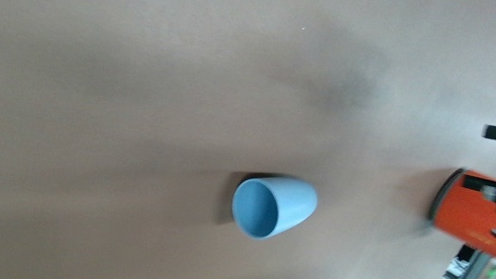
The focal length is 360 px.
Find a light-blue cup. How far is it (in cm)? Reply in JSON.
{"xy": [260, 204], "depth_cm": 49.4}
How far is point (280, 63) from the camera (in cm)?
43.1
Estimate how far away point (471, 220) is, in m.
0.88
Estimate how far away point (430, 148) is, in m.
0.79
